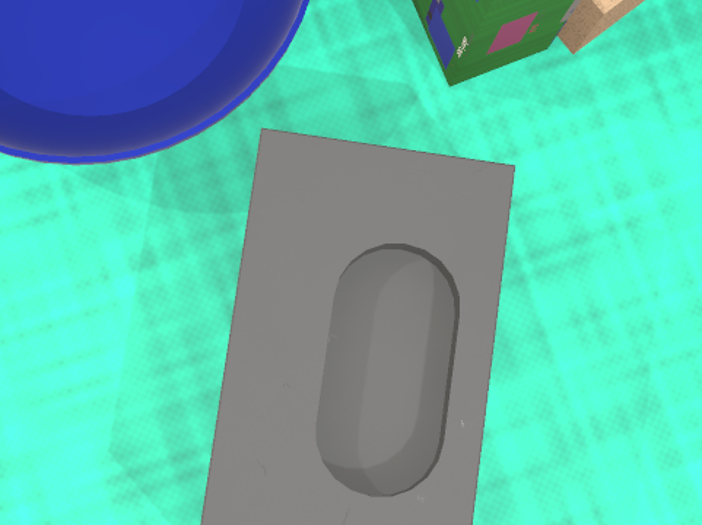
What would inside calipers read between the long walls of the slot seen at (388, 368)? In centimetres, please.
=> 3.2 cm
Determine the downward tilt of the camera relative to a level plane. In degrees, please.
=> 81°
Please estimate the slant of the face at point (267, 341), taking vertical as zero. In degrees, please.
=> 90°
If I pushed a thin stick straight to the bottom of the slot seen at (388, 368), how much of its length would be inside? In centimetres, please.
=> 0.9 cm
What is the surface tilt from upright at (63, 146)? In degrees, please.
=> 36°
